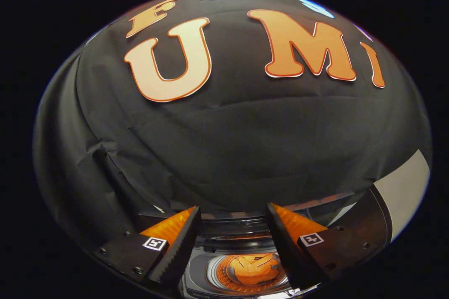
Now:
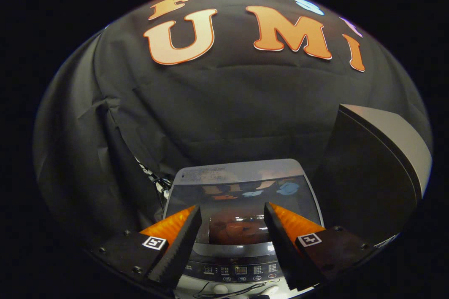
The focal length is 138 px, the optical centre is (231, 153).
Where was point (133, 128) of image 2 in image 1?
[138, 171]
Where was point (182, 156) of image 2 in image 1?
[192, 193]
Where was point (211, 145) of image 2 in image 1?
[222, 186]
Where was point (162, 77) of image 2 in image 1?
[158, 117]
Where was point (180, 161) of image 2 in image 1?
[191, 198]
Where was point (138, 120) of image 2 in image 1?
[141, 162]
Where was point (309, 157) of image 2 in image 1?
[324, 188]
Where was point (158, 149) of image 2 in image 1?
[167, 189]
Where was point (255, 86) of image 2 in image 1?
[268, 126]
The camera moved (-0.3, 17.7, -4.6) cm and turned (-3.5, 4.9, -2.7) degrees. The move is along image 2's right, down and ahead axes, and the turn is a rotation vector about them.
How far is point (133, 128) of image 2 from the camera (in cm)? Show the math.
In image 1: (138, 171)
Lens distortion: too large to triangulate
Estimated depth ~ 53.6 cm
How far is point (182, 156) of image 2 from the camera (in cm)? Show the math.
In image 1: (192, 193)
Lens distortion: too large to triangulate
Estimated depth ~ 71.5 cm
